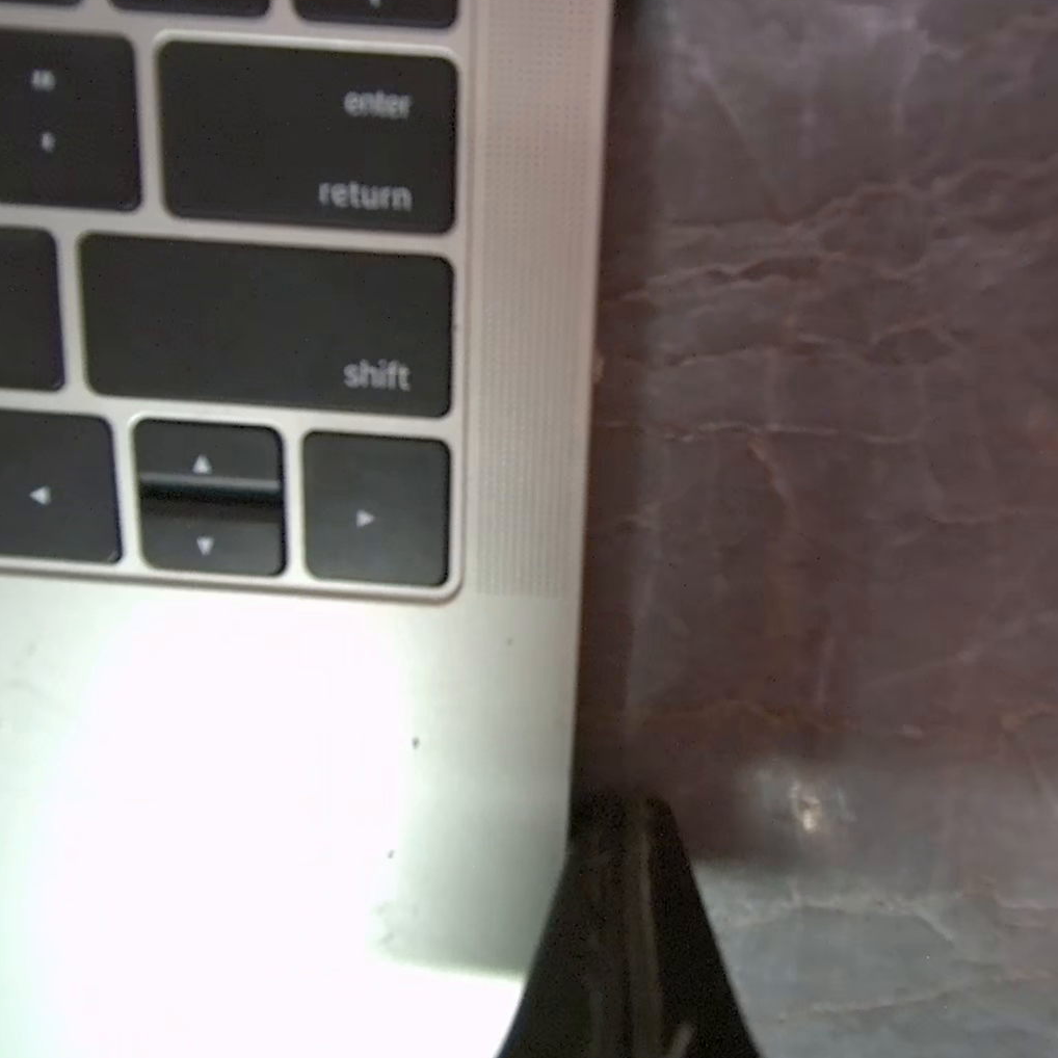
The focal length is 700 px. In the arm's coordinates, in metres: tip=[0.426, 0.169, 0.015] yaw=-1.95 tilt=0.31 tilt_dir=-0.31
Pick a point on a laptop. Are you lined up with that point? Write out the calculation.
Laptop: at (122, 135)
Going straight down, the gripper lands at: (623, 843)
Error right in the image ≈ -0.052 m
Error up in the image ≈ 0.083 m
Image right, in the arm's axes = (cos(yaw), sin(yaw)) = (cos(-1.95), sin(-1.95)) = (-0.370, -0.929)
Image up, in the arm's axes = (-sin(yaw), cos(yaw)) = (0.929, -0.370)
Move = error right × image right + error up × image up = -0.052 × (-0.370, -0.929) + 0.083 × (0.929, -0.370) = (0.096, 0.018) m
Target = tip + move = (0.426, 0.169) + (0.096, 0.018) = (0.522, 0.187) m
Distance to move = √(0.096² + 0.018²) = 0.098 m
Lined up (within 0.02 m)? 0.098 ≥ 0.02, so no
